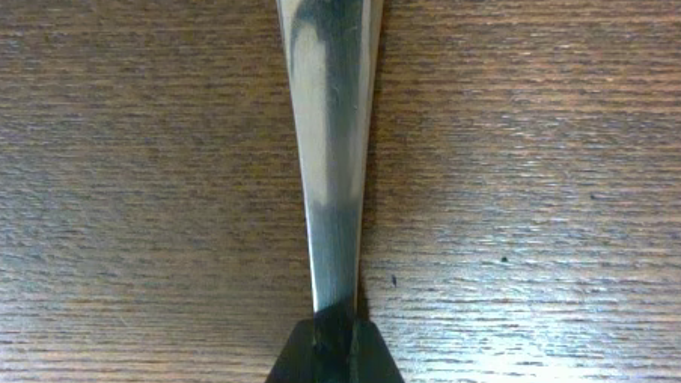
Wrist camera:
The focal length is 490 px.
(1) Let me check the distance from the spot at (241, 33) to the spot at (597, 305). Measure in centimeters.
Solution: around 8.4 centimeters
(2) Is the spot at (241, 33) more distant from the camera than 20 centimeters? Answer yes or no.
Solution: no
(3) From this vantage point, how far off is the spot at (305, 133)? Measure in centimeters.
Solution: around 8.5 centimeters
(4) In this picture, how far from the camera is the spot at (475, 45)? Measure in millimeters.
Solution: around 83 millimeters
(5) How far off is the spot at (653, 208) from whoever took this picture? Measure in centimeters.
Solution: around 9.0 centimeters
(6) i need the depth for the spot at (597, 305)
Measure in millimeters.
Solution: around 96 millimeters
